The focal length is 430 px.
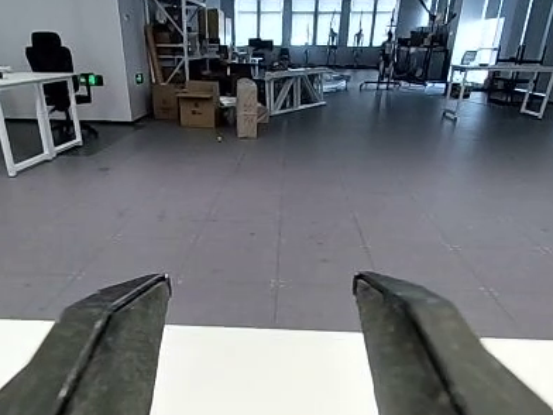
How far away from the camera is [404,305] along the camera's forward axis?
2.84 inches

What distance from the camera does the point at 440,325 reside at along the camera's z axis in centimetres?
6.7

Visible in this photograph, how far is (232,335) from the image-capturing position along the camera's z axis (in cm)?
45.2

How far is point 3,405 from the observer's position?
53 millimetres

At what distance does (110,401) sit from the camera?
6.5 cm

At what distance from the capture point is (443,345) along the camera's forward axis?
0.207 ft

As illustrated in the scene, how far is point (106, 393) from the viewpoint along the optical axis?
0.065 m

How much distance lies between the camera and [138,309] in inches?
3.16
